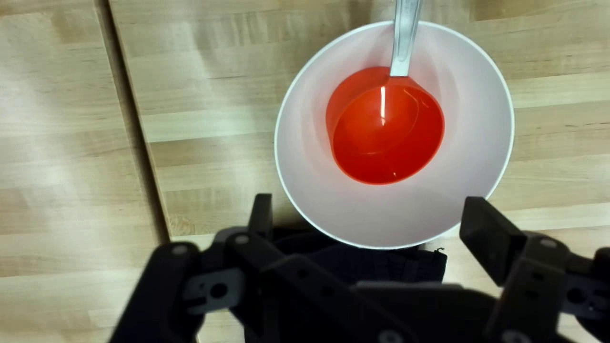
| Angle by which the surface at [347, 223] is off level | 68° |
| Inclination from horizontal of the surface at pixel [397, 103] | 22° |
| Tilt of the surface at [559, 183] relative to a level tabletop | 0° |
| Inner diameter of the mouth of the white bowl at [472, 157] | 6.7in |
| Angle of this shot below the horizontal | 70° |
